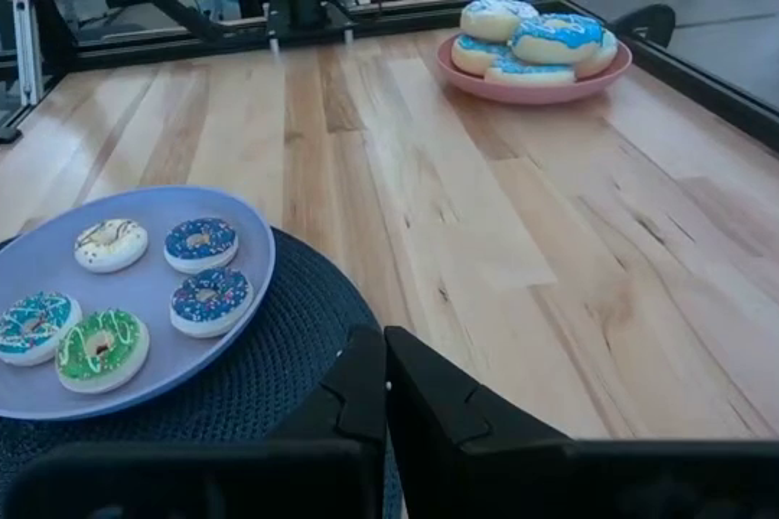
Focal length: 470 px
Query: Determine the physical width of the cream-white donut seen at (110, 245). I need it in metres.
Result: Close to 0.047 metres.
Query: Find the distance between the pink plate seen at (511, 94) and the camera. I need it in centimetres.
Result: 45.3 centimetres, roughly.
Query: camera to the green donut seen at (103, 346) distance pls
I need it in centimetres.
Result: Close to 25.2 centimetres.
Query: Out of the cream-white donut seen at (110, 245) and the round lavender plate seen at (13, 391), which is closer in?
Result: The round lavender plate sits closer.
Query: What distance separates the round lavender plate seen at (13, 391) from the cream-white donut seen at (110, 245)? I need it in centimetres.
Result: My estimate is 11.0 centimetres.
